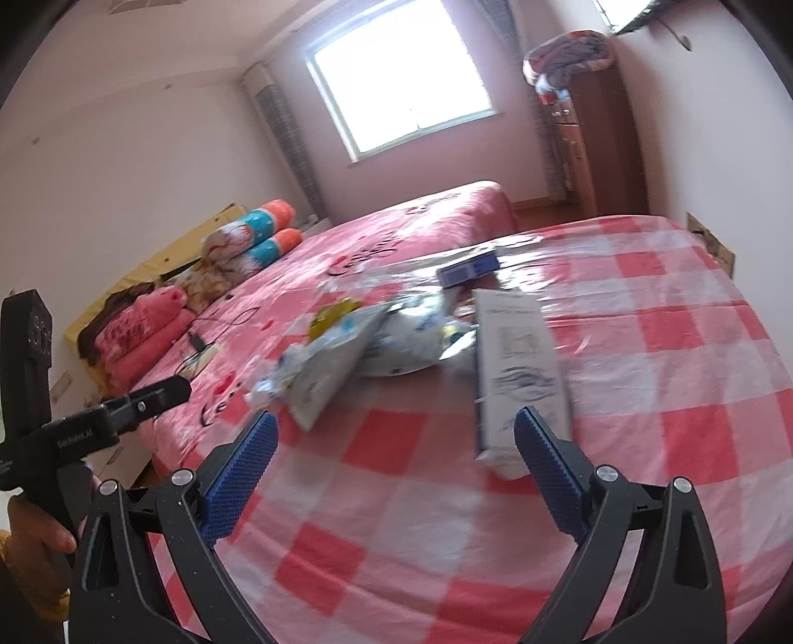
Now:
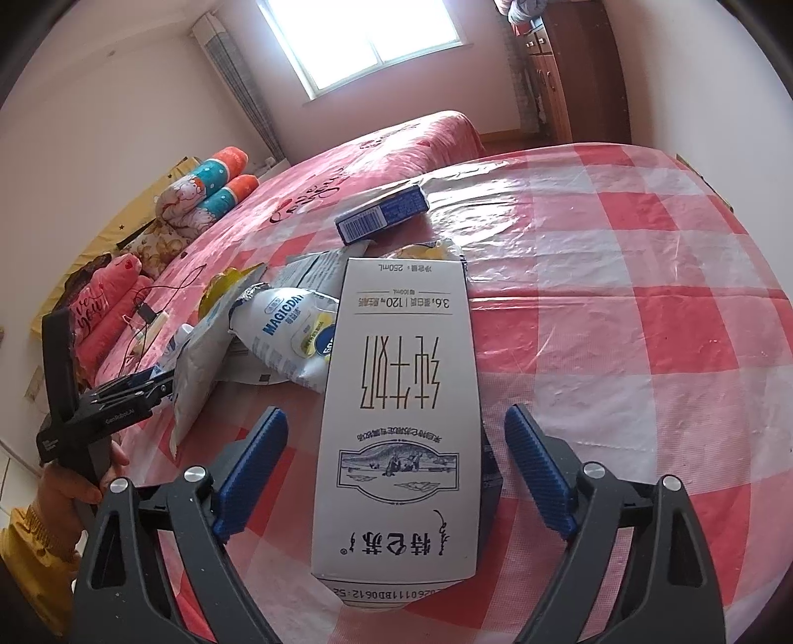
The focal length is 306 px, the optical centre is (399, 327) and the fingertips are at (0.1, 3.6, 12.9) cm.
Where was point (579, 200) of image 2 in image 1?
[602, 260]
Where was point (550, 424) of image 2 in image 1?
[593, 379]
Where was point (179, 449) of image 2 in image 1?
[308, 432]
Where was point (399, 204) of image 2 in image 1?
[483, 262]
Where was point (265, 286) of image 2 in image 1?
[405, 305]
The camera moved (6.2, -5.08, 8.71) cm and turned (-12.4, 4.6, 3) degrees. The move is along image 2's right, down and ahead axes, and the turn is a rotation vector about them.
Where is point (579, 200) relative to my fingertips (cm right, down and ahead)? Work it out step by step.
Same point in image 1: (602, 260)
Lens distortion: too large to triangulate
Estimated depth ~ 19.2 cm
Right of the camera ~ 14.0 cm
Down from the camera ~ -9.9 cm
Offset = (right, down, depth) - fingertips = (14.0, -9.9, 19.2) - (0.1, 3.6, 12.9) = (13.9, -13.5, 6.3) cm
Between the fingers? no
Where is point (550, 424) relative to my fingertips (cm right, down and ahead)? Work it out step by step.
Same point in image 1: (593, 379)
Lens distortion: significant, but it mostly cancels in the depth
With the camera's turn undone = (593, 379) rotated by (12.4, -4.6, -3) degrees = (559, 302)
Parallax in y = 302 - 424 = -122 px
Pixels from centre = 302 - 327 = -25 px
Depth = (focal length * move down - pixels from centre * move ahead) / parallax = (306 * (-5.08) - (-25) * 8.71) / (-122) = (-1554.48 - (-217.75)) / (-122) = -1336.73 / (-122) = 11.0 cm
Right of the camera ~ 6.2 cm
Down from the camera ~ 3.9 cm
Offset = (right, down, depth) - fingertips = (6.2, 3.9, 11.0) - (0.1, 3.6, 12.9) = (6.1, 0.3, -1.9) cm
Between the fingers? no
